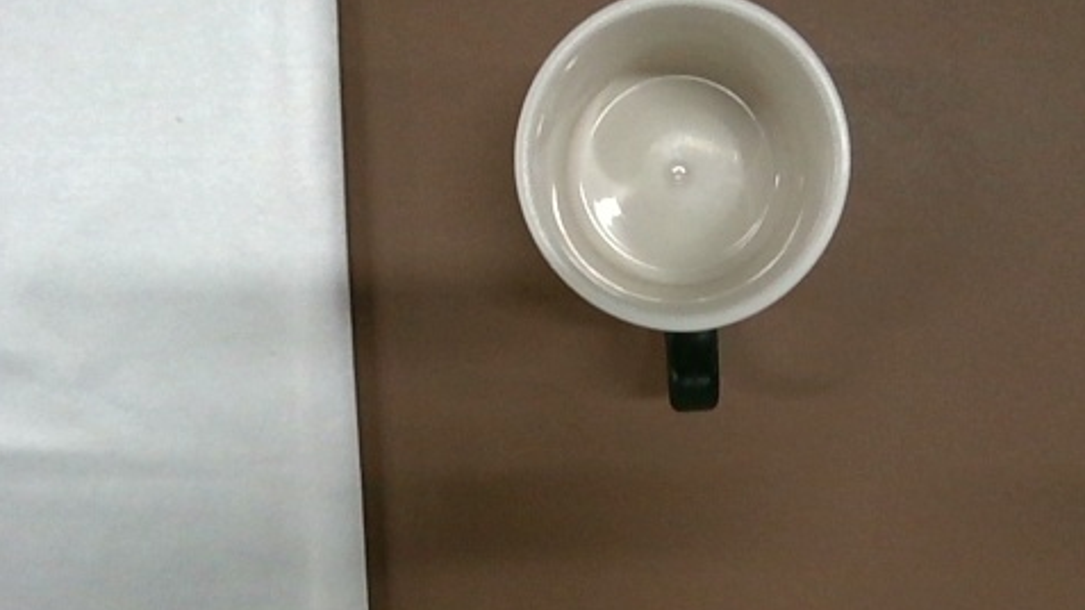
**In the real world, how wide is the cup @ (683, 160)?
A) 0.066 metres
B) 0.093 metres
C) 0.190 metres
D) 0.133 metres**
B

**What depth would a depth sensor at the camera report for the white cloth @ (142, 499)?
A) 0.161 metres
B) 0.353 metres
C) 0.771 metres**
B

